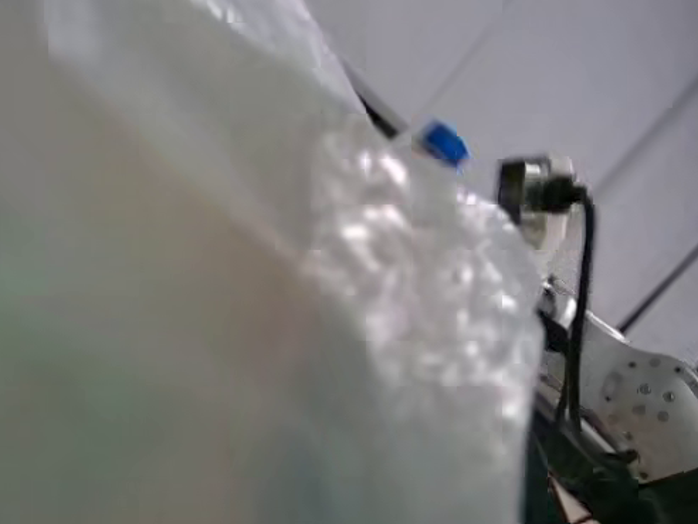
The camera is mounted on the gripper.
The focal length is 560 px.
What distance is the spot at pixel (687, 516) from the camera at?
31.4 centimeters.
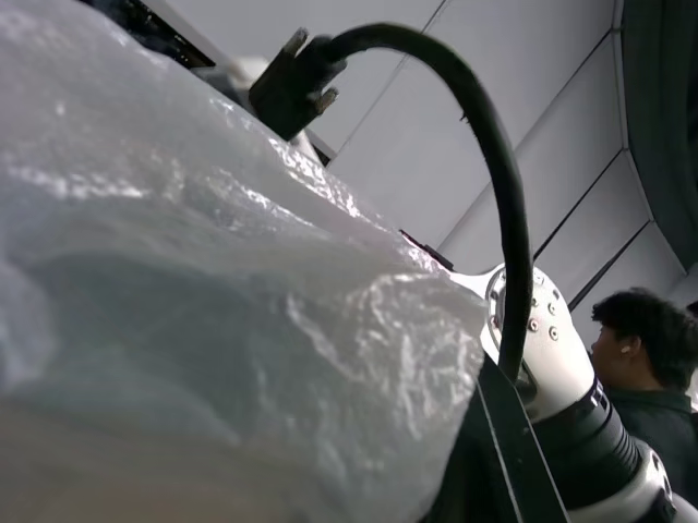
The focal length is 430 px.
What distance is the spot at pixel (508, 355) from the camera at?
11.0 centimeters.
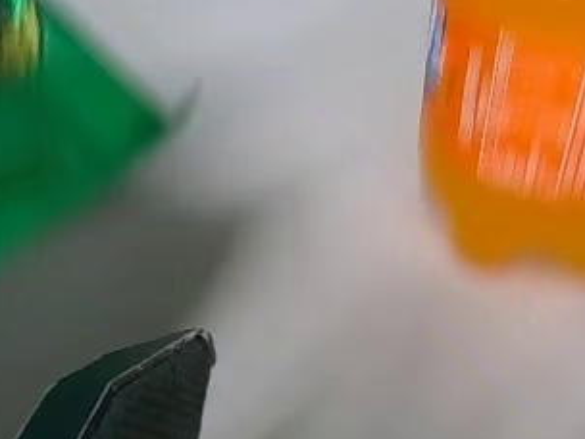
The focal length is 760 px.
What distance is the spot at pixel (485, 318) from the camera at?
17.2 centimeters.
